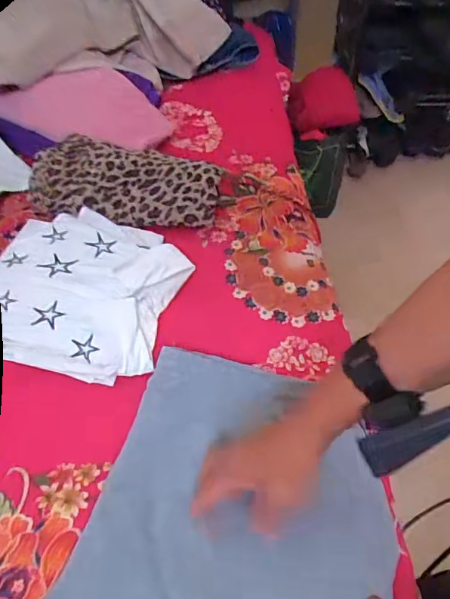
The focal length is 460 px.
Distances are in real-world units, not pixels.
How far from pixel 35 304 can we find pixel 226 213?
0.32 meters

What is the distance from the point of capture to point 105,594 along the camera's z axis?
1.292ft

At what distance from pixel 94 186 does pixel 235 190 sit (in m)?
0.23

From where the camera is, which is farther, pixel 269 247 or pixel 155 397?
pixel 269 247

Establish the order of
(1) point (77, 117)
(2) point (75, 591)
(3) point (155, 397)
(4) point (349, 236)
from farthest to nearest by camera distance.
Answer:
(4) point (349, 236) > (1) point (77, 117) > (3) point (155, 397) > (2) point (75, 591)

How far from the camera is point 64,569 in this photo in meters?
0.40

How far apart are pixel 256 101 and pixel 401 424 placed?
99.2 cm

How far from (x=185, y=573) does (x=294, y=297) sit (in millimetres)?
361

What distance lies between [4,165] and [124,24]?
1.488 ft

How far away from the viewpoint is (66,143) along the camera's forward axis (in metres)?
0.69

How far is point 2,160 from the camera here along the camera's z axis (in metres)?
0.68

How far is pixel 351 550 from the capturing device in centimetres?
43.2

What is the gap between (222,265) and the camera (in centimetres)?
66.0

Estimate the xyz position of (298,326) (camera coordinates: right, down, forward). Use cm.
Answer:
(9.8, 3.6, 61.5)

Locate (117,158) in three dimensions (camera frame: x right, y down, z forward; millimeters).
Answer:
(-160, -211, 685)

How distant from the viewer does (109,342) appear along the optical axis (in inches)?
21.04

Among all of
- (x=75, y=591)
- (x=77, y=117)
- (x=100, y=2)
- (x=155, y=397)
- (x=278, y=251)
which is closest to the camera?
(x=75, y=591)

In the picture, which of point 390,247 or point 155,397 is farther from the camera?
point 390,247

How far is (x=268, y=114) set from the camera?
3.843 ft

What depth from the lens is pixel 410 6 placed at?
139.9 cm

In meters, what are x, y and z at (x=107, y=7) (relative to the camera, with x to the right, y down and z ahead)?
(-0.234, -0.584, 0.918)

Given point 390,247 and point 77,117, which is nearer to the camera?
point 77,117

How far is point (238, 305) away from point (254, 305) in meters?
0.02
